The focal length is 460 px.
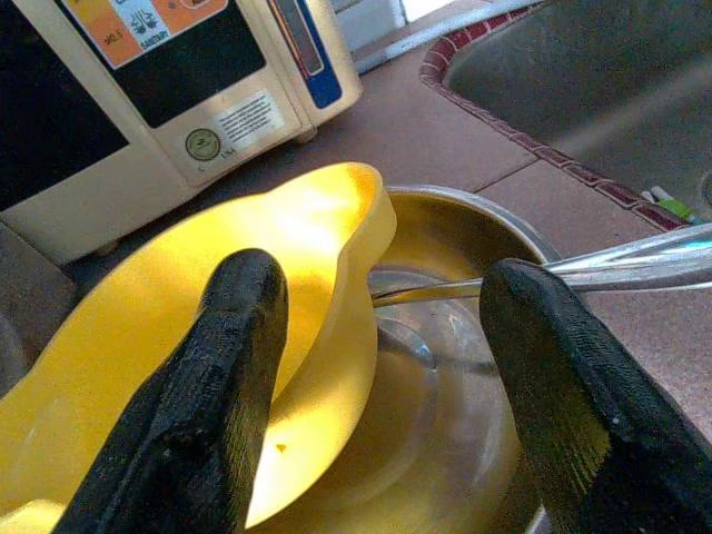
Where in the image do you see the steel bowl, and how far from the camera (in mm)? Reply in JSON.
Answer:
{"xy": [467, 446], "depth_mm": 132}

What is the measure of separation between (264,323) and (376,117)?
243mm

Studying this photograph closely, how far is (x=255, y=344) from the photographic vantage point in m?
0.073

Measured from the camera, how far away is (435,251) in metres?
0.180

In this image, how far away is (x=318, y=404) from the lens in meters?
0.097

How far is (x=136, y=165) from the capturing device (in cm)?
24.4

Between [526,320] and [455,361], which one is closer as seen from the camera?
[526,320]

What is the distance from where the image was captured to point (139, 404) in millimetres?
62

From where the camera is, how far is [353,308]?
10.9 centimetres

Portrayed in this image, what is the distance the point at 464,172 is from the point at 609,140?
0.268 meters

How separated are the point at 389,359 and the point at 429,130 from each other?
0.507ft

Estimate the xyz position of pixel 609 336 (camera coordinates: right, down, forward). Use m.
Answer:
(0.040, 0.011, 0.070)

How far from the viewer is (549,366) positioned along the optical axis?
7.3cm

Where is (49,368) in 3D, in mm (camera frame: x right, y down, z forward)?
(-104, 34, 150)

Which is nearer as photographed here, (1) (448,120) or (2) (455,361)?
(2) (455,361)

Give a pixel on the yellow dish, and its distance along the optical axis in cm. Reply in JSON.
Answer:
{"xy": [154, 298], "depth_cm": 17.3}

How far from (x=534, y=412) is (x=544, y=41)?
1.213 feet

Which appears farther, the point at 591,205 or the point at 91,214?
the point at 91,214

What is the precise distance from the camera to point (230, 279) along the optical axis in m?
0.090
